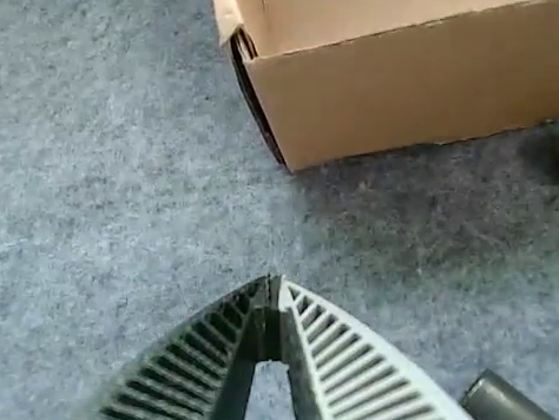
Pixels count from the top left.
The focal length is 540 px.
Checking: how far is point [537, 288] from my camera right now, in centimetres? 14.4 cm
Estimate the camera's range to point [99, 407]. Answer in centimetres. 8.5 cm
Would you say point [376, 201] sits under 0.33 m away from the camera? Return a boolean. true
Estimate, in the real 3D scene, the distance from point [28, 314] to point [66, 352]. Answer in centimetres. 1.9 cm
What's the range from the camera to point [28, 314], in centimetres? 16.8 cm
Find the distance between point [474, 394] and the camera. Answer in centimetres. 12.4 cm
